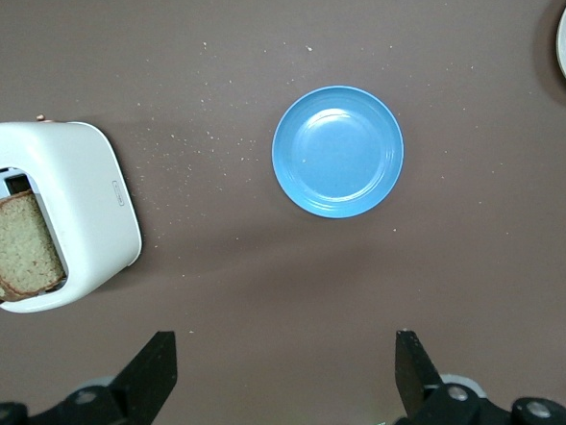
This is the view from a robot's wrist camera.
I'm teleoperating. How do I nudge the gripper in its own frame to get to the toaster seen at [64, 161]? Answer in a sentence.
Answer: The move is 11.1 inches left, 3.2 inches up and 11.0 inches forward.
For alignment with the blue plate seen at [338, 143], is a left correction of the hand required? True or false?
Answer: False.
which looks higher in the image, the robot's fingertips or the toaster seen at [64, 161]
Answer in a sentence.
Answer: The toaster seen at [64, 161] is higher in the image.
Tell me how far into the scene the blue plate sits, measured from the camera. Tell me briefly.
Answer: 22.6 inches from the camera.
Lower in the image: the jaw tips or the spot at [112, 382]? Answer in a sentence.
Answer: The spot at [112, 382] is lower in the image.
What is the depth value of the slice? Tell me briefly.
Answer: The camera is 16.0 inches from the slice.
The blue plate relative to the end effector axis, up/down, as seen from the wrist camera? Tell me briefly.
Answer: Move 4.3 inches up.
